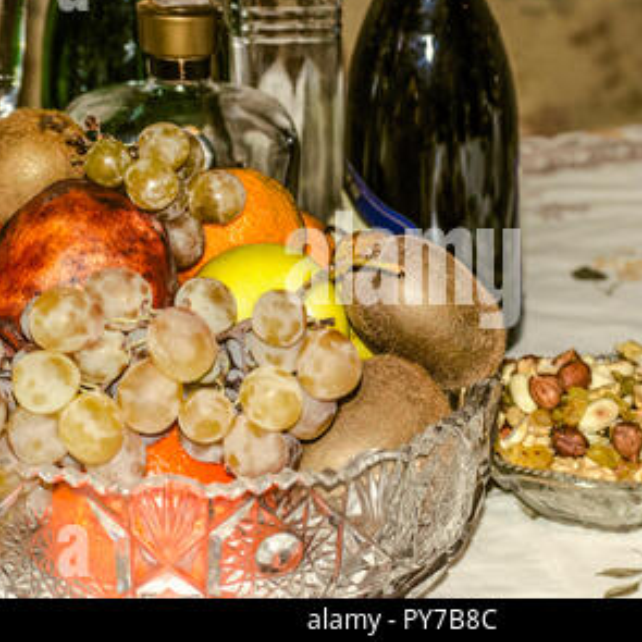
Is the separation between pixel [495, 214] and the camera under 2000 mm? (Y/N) Y
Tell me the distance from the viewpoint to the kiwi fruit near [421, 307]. Approx. 747 mm
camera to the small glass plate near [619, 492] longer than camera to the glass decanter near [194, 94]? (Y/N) N
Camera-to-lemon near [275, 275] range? Approx. 772 mm
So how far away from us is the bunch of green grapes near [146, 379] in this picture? Approx. 682 mm
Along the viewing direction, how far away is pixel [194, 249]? Approx. 786 mm
